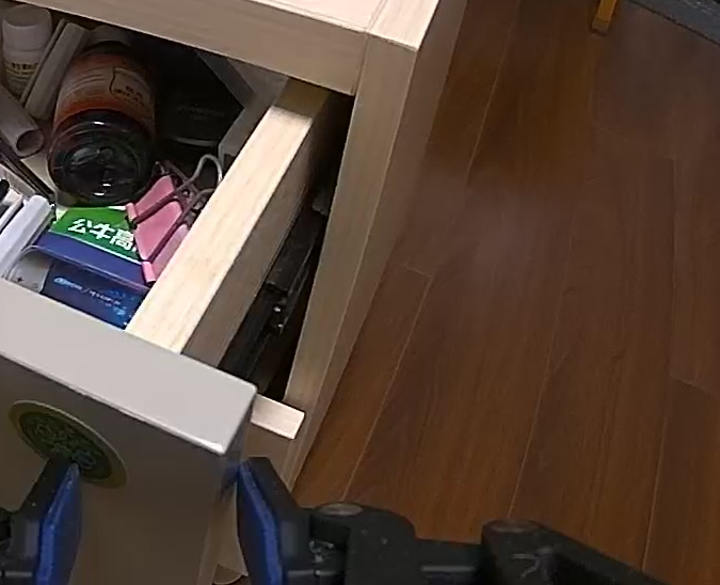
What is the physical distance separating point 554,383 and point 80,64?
2.006 feet

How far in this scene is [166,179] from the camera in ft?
1.089

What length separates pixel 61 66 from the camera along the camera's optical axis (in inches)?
13.74

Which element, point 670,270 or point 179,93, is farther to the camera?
point 670,270

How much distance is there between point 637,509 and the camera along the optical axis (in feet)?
2.411

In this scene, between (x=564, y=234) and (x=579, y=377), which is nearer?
(x=579, y=377)

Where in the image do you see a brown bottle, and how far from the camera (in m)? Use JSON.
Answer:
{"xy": [108, 121], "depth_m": 0.319}

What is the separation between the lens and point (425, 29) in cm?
25.2

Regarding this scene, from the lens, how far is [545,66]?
1.251 metres

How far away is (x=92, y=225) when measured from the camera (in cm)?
32.5

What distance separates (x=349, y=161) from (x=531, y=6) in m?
1.250

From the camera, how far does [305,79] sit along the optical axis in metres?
0.257

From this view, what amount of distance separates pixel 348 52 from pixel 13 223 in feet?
0.529

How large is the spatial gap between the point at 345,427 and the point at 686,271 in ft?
1.732

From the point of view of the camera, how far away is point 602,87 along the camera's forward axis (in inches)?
49.20

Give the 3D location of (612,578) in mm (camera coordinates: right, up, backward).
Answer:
(29, -31, -82)

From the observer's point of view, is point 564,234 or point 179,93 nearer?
point 179,93

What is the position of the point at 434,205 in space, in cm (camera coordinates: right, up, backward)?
(9.1, 10.3, -96.3)
